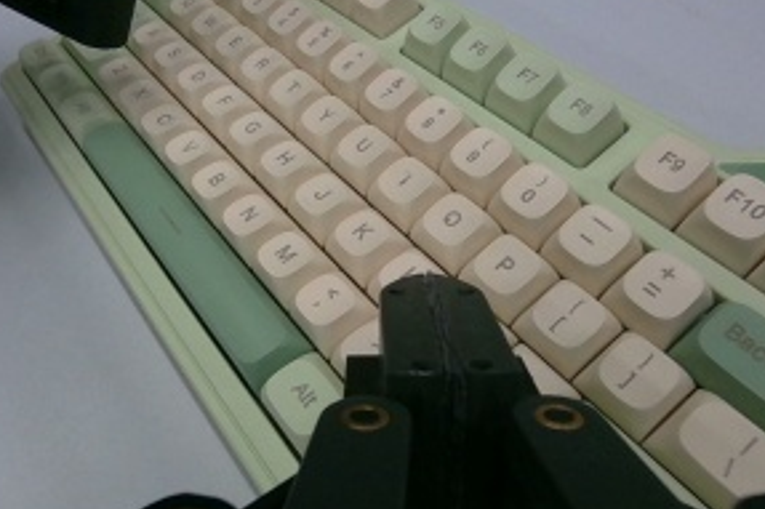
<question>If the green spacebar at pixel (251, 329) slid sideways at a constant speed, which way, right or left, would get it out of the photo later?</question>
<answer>right</answer>
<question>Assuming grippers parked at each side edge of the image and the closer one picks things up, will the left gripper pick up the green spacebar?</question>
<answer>yes</answer>
